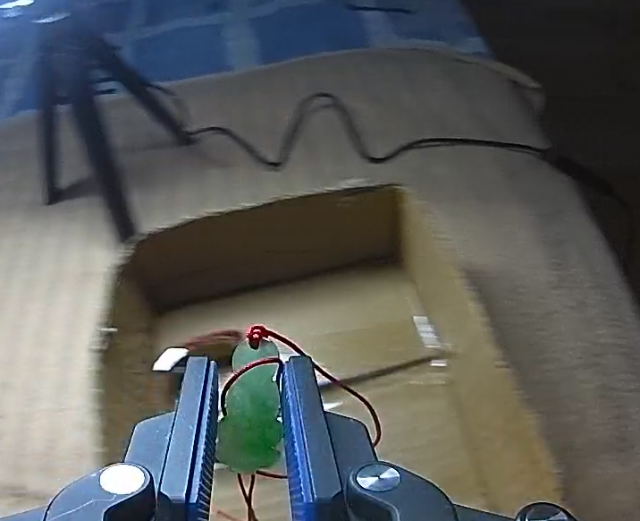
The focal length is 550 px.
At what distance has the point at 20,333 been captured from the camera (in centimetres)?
33.1

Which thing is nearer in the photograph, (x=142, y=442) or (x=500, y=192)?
(x=142, y=442)

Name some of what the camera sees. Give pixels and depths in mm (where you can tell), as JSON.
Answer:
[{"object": "cable", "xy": [358, 149]}, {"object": "box", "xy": [449, 290], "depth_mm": 276}, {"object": "green jade pendant", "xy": [252, 420], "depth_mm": 122}]

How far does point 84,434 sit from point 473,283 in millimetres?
251

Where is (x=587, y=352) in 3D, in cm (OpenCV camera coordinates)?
(16.2, 5.6, 30.2)

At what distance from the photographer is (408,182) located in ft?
1.30

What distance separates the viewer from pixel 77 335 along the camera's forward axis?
1.083 ft

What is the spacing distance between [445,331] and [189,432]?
8.47 inches

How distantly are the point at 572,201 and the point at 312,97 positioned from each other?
23.6 cm

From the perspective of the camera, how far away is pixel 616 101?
985mm

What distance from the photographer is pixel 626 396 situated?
281 millimetres

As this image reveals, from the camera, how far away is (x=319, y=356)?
30.4 cm

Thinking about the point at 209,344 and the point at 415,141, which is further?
the point at 415,141

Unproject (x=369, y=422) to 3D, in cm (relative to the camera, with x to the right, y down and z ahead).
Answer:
(2.7, 8.4, 27.9)

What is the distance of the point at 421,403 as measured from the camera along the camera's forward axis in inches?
11.15

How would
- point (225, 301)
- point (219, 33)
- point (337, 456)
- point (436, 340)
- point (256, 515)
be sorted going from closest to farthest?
point (337, 456) < point (256, 515) < point (436, 340) < point (225, 301) < point (219, 33)

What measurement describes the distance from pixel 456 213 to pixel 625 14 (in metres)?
1.28

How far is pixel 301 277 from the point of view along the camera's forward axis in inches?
13.33
